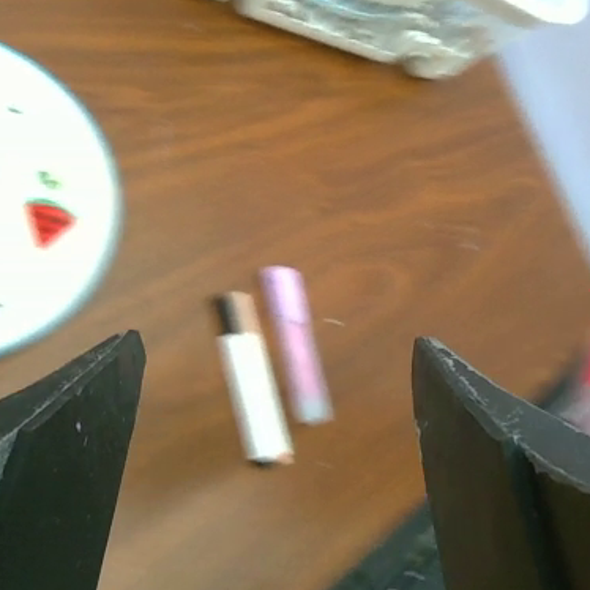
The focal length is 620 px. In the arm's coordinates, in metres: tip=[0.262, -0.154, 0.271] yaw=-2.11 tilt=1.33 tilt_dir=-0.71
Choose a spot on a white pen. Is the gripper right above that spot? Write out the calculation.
White pen: pixel (253, 398)
Going straight down, the gripper lands at: (21, 448)
Offset right in the picture ≈ 0.143 m
Offset up in the picture ≈ 0.043 m
Picture right, in the arm's axes = (cos(yaw), sin(yaw)) = (cos(-2.11), sin(-2.11)) = (-0.513, -0.858)
Picture up, in the arm's axes = (-sin(yaw), cos(yaw)) = (0.858, -0.513)
Move = offset right · picture right + offset up · picture up = 0.143 · (-0.513, -0.858) + 0.043 · (0.858, -0.513) = (-0.036, -0.145) m
Target = tip + move = (0.262, -0.154) + (-0.036, -0.145) = (0.226, -0.299) m
Length of the move = √((-0.036)² + (-0.145)²) = 0.149 m
Lined up (within 0.02 m)? 0.149 ≥ 0.02, so no
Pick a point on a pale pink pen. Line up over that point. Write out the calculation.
Pale pink pen: pixel (295, 365)
Going straight down, the gripper lands at: (21, 448)
Offset right in the picture ≈ 0.176 m
Offset up in the picture ≈ 0.070 m
Picture right, in the arm's axes = (cos(yaw), sin(yaw)) = (cos(-2.11), sin(-2.11)) = (-0.513, -0.858)
Picture up, in the arm's axes = (-sin(yaw), cos(yaw)) = (0.858, -0.513)
Move = offset right · picture right + offset up · picture up = 0.176 · (-0.513, -0.858) + 0.070 · (0.858, -0.513) = (-0.030, -0.187) m
Target = tip + move = (0.262, -0.154) + (-0.030, -0.187) = (0.232, -0.341) m
Length of the move = √((-0.030)² + (-0.187)²) = 0.189 m
Lined up already (within 0.02 m)? 0.189 ≥ 0.02, so no
